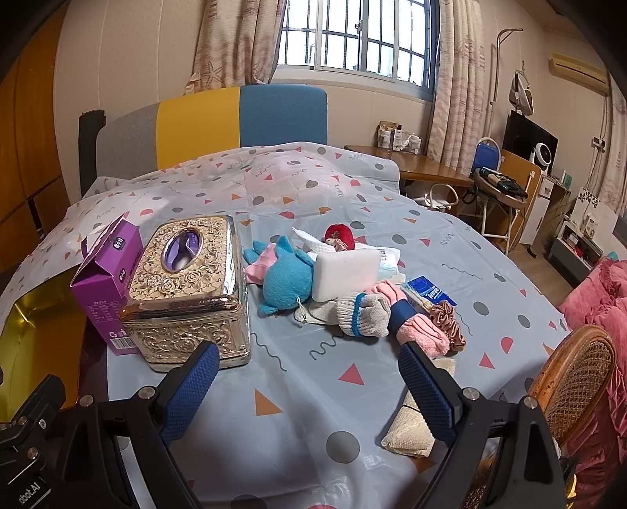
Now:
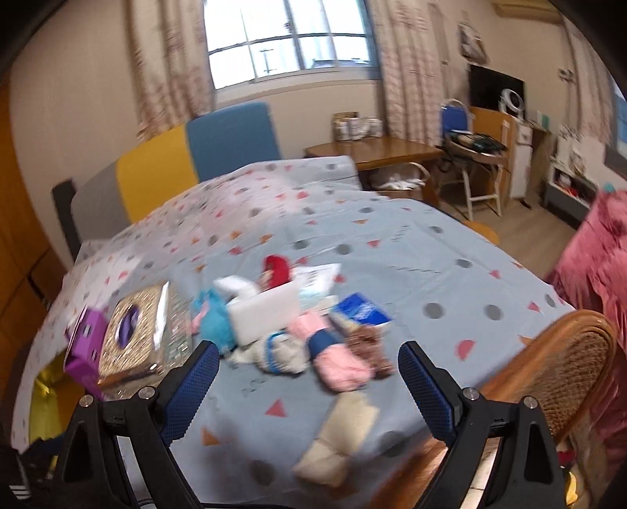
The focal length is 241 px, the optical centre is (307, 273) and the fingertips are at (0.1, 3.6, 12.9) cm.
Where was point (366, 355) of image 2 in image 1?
[447, 328]
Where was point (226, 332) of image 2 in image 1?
[306, 281]
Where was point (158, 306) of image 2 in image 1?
[227, 236]
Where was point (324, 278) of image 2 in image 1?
[393, 256]
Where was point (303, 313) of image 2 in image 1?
[380, 282]
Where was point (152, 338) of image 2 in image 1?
[223, 267]
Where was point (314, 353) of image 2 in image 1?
[398, 320]
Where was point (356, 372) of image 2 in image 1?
[441, 342]
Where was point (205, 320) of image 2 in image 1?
[277, 266]
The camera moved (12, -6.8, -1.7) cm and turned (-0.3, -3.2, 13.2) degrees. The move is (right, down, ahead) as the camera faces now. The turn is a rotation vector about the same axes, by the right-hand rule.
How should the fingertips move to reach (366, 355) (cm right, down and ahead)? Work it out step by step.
Same point in image 1: (447, 328)
Lens distortion: too large to triangulate
Estimated depth ≈ 25.0 cm
Right of the camera ≈ 6.5 cm
Down from the camera ≈ 9.0 cm
From the fingertips = (right, down, depth) - fingertips = (6.5, 9.0, 25.0) - (0.1, 3.6, 12.9) = (6.4, 5.4, 12.1) cm
Between the fingers? no
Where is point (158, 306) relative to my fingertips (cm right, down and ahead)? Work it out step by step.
Same point in image 1: (227, 236)
Lens distortion: too large to triangulate
Estimated depth ≈ 28.1 cm
Right of the camera ≈ -20.2 cm
Down from the camera ≈ 4.5 cm
From the fingertips = (right, down, depth) - fingertips = (-20.2, 4.5, 28.1) - (0.1, 3.6, 12.9) = (-20.3, 0.9, 15.2) cm
Between the fingers? no
